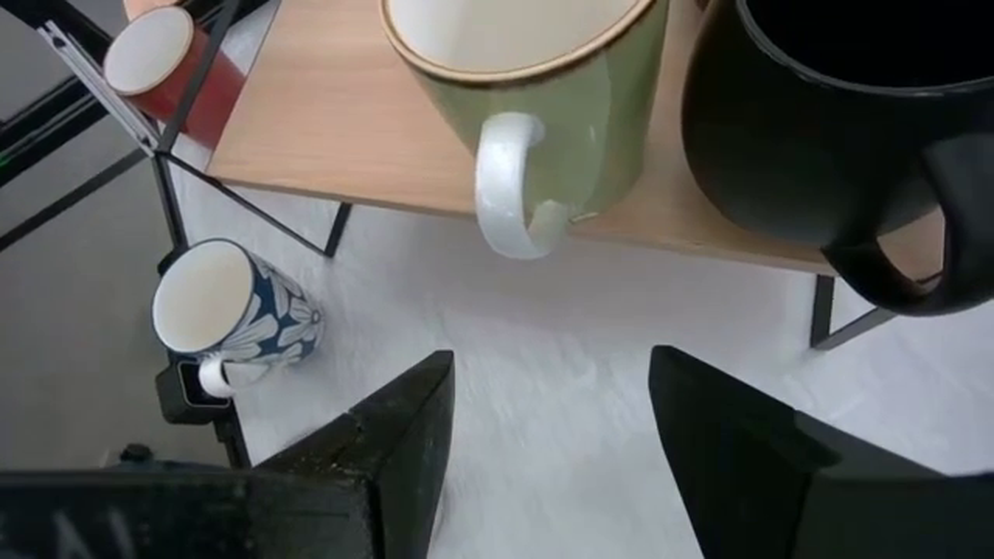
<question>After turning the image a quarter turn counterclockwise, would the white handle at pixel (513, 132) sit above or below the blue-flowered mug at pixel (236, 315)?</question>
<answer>above</answer>
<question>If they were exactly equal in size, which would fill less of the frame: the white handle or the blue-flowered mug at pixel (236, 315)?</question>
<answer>the blue-flowered mug</answer>
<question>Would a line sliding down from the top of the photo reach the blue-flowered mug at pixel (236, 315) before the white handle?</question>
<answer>no</answer>
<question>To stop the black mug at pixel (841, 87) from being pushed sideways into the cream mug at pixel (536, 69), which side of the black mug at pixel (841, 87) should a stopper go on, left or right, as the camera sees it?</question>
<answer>left</answer>
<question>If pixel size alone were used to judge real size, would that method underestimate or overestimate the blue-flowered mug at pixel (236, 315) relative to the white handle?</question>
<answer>underestimate</answer>
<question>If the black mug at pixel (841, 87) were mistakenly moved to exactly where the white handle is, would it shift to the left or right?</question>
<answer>left</answer>
